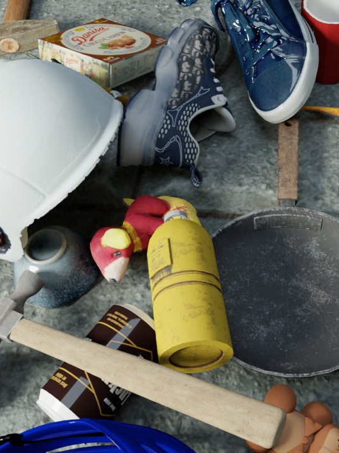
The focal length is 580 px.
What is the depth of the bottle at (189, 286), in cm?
57.5
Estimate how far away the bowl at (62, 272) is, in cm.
67.4
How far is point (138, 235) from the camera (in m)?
0.64
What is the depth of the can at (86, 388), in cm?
57.0
